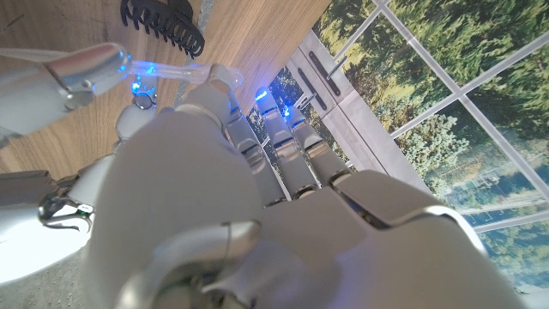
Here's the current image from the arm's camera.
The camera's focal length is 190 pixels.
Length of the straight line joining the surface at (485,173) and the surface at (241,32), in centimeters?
around 46.8 cm
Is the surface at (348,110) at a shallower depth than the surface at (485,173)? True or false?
false
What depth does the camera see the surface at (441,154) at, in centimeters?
around 34.3 cm
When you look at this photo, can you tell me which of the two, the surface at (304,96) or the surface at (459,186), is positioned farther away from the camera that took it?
the surface at (304,96)
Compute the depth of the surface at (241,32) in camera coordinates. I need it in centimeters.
around 35.6 cm
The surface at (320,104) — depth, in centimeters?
around 47.8 cm
